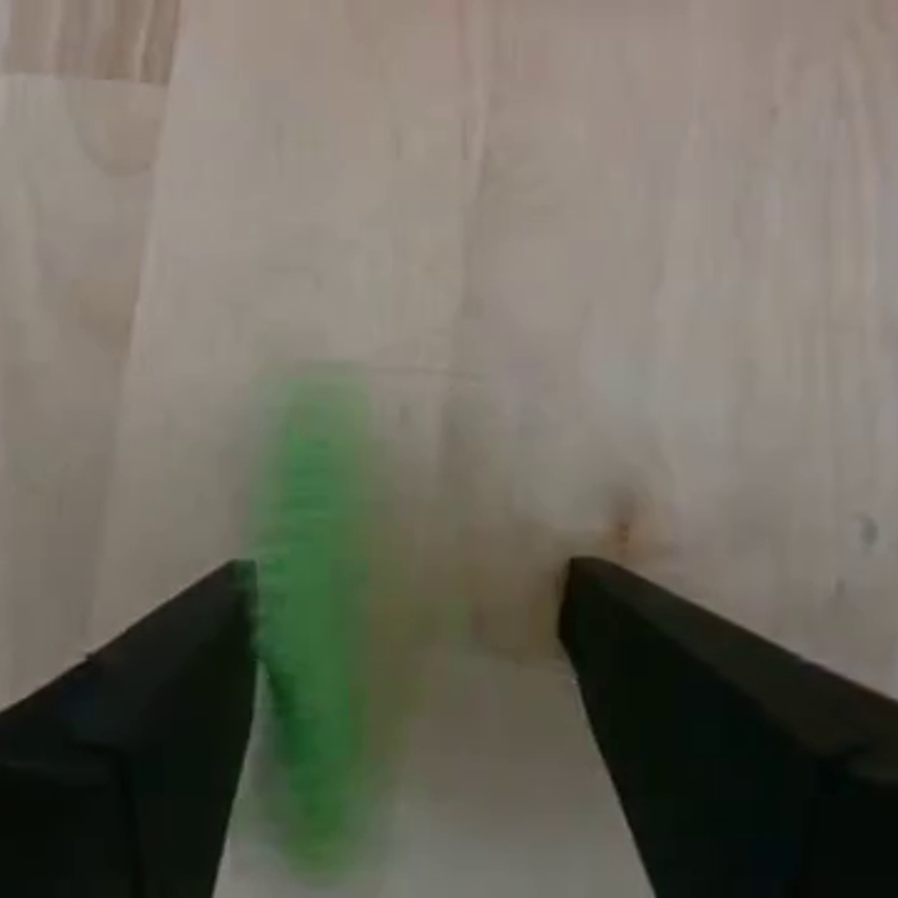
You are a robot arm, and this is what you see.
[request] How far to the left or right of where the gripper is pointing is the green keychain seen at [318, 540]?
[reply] Left by 0.013 m.
